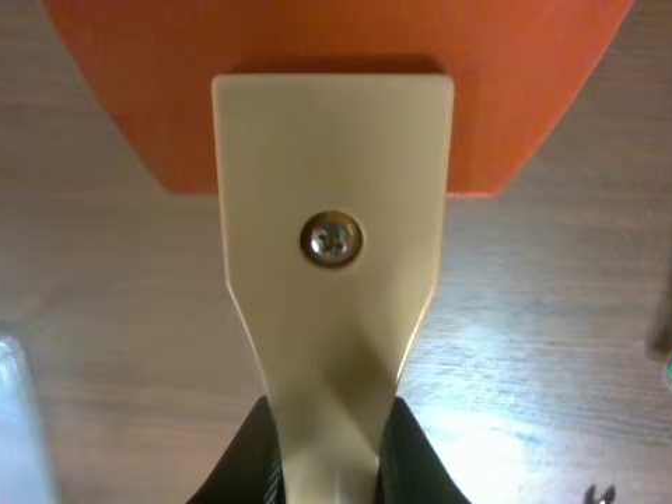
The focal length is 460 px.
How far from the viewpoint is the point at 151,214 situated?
0.716 feet

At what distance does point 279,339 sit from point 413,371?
0.192 meters

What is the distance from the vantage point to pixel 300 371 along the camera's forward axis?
74 millimetres

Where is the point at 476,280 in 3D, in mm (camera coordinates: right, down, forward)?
(71, 15, 232)

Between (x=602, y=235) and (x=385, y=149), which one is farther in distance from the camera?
(x=602, y=235)

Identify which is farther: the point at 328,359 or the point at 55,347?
the point at 55,347

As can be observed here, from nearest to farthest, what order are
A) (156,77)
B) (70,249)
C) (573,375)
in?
(156,77)
(70,249)
(573,375)

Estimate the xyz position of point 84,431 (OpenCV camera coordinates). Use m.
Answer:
(-0.147, 0.105, 0.261)

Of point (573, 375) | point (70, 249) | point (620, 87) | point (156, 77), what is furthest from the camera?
point (573, 375)

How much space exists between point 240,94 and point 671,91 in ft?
0.729

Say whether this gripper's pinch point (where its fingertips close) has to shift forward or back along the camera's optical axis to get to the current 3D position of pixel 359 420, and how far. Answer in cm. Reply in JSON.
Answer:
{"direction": "back", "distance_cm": 1.7}

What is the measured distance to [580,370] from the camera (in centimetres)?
25.3

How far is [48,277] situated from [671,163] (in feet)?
1.013

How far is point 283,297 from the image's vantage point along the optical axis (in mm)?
70

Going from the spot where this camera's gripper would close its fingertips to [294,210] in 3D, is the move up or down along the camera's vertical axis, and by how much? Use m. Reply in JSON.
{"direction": "up", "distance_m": 0.040}

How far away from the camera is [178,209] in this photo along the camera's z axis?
217 mm

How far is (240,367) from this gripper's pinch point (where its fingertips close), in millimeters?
163

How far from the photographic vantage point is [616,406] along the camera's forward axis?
0.262 m

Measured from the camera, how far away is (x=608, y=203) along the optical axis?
219mm

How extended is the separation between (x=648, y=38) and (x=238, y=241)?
0.218m

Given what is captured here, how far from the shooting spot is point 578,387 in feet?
0.841

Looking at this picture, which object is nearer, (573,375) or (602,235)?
(602,235)

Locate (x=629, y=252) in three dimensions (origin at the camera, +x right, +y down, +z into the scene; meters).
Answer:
(0.147, 0.000, 0.229)

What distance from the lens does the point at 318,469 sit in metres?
0.083

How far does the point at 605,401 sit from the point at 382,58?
27.2cm

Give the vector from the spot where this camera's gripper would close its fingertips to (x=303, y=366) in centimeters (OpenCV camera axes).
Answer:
(-0.3, -1.6, -2.1)

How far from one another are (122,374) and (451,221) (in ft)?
0.637
